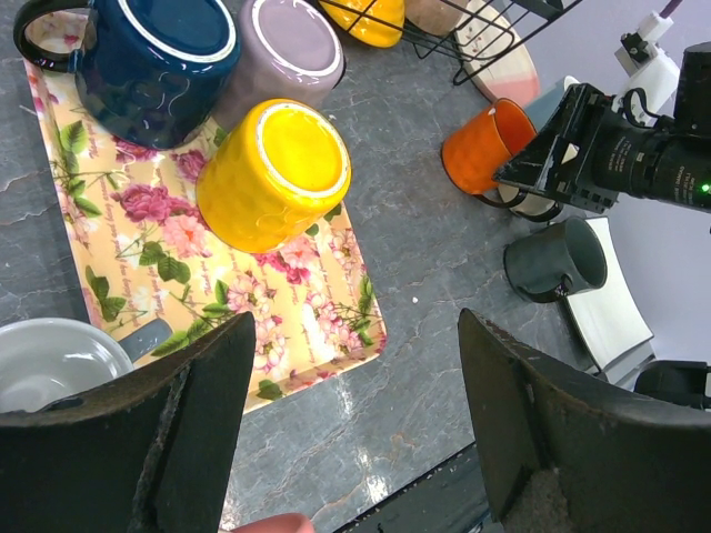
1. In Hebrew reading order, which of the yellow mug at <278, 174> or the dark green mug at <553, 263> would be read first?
the dark green mug
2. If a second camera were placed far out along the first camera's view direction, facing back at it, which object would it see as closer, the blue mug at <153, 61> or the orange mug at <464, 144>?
the orange mug
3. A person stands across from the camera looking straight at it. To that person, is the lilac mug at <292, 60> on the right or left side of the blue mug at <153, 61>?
left
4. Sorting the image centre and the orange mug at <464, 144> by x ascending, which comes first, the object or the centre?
the centre
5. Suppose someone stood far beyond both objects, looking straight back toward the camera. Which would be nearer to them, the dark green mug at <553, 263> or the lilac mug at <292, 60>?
the dark green mug
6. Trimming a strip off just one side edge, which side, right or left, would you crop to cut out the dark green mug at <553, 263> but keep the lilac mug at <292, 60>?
right
